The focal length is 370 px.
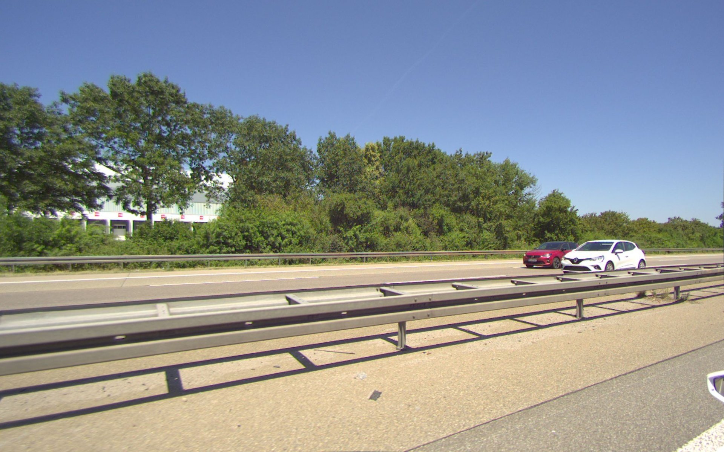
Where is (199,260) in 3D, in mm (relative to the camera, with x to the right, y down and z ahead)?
(-9871, 1828, 22220)

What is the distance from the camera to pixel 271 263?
21.5m

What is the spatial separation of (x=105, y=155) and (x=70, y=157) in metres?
2.87

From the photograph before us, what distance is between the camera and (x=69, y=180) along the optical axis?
29.3m

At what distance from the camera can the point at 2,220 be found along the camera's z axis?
18039 mm

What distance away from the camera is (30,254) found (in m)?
18.2

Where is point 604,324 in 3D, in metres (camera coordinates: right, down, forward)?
(3.90, 1.50, 6.02)

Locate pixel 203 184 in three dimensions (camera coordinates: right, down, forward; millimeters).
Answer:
(-15751, -4215, 36219)

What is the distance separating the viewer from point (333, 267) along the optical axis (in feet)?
60.1

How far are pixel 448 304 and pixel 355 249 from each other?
2037 centimetres

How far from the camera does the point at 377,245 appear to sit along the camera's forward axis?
28374mm

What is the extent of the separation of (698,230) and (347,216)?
66.9 meters

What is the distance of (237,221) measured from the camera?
24.2 meters

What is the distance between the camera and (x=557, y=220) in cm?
4158

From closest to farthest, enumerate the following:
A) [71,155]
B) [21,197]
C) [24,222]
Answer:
[24,222]
[21,197]
[71,155]

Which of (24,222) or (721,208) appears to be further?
(721,208)

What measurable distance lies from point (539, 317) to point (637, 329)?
4.50 feet

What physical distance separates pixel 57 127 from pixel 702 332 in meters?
39.4

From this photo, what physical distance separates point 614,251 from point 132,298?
16.6 metres

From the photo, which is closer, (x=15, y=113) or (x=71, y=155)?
(x=15, y=113)

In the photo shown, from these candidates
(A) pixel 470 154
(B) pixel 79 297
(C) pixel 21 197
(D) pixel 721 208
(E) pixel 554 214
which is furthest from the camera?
(D) pixel 721 208

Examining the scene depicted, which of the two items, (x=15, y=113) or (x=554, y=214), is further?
(x=554, y=214)

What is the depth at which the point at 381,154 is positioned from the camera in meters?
46.0
